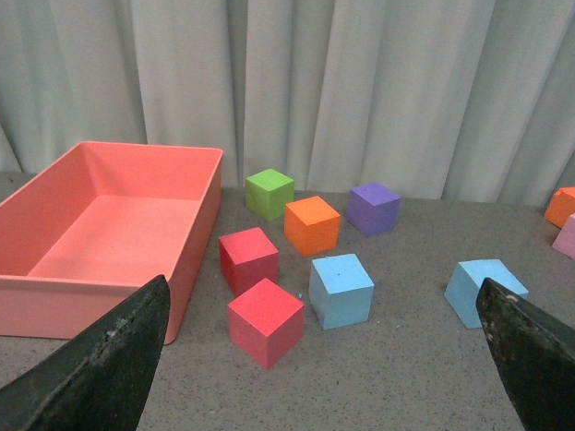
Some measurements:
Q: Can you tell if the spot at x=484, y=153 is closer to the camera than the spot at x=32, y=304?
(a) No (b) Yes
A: a
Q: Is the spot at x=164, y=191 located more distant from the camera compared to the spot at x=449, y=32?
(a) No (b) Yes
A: b
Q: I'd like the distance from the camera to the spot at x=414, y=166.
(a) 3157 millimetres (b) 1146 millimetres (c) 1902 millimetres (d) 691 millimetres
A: d
